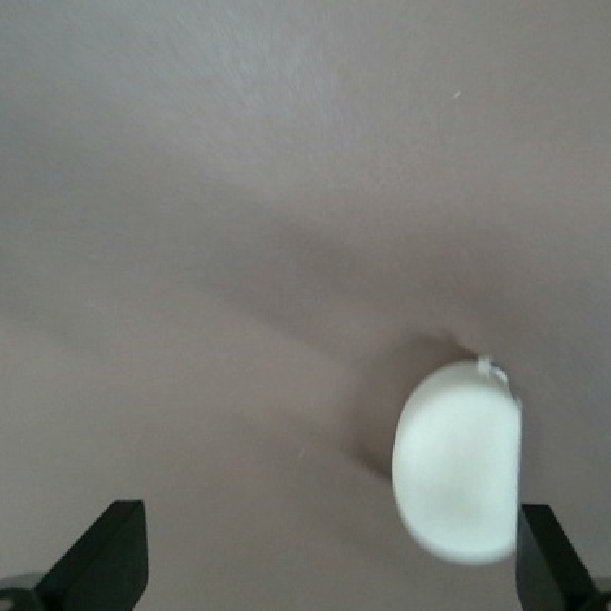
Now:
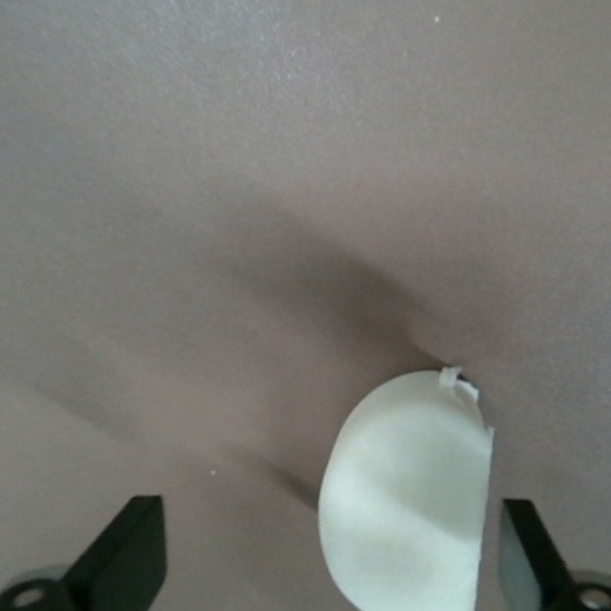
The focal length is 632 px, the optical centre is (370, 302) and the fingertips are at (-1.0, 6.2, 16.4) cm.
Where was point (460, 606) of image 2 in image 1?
[506, 541]
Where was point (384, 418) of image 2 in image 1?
[432, 395]
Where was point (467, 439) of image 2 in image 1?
[501, 414]
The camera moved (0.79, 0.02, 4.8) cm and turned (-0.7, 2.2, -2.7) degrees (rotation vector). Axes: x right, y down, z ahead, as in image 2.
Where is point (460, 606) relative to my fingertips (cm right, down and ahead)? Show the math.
Same point in image 1: (506, 541)
Lens distortion: small
With the camera's turn undone = (506, 541) rotated by (0.7, -2.2, 2.7) degrees = (469, 536)
Shift in y = 536 - 606 = -70 px
Pixels from centre = 536 - 302 = 234 px
Depth = (focal length * move down - pixels from centre * move ahead) / shift = (632 * 0.02 - 234 * 4.8) / (-70) = (12.64 - 1123.2) / (-70) = -1110.56 / (-70) = 15.9 cm
Right of the camera = (x - centre x) * depth / focal length = (460 - 370) * 15.9 / 632 = 2.3 cm
Down from the camera = (y - centre y) * depth / focal length = (606 - 302) * 15.9 / 632 = 7.6 cm
Offset = (right, down, depth) - fingertips = (2.3, 7.6, 15.9) - (-1.0, 6.2, 16.4) = (3.3, 1.4, -0.5) cm
Between the fingers? maybe
